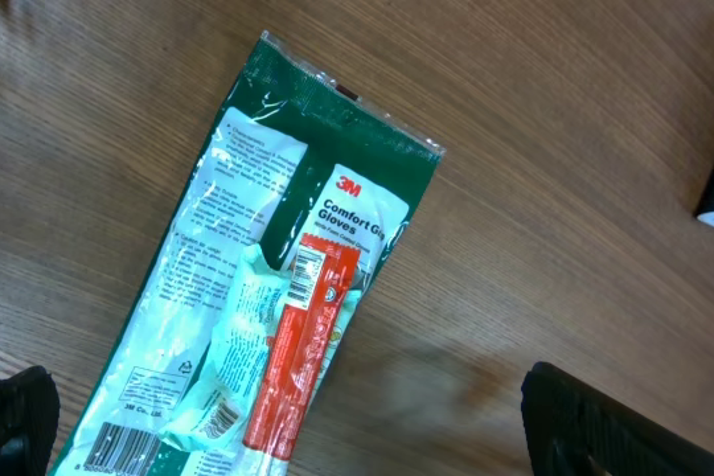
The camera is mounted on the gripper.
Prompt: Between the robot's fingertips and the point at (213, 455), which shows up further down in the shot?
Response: The point at (213, 455).

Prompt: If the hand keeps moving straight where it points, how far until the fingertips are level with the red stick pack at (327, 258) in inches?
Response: 5.2 in.

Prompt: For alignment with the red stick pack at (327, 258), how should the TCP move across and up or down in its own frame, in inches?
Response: Right by 0.6 in / down by 1.5 in.

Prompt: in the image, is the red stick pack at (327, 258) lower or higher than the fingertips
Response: Higher.

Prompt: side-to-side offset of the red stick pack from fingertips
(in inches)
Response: Right by 0.6 in.

